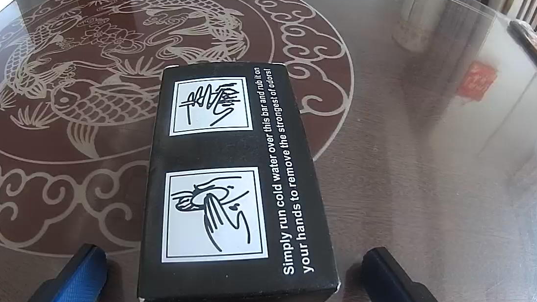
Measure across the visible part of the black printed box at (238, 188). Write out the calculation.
True size ≈ 5.5 cm
Opposite edges: (147, 189), (318, 188)
Size in the image = √((318 - 147)² + (189 - 188)²) = 171 px
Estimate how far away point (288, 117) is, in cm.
11.1
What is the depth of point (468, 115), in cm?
16.6
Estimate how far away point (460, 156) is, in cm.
14.4
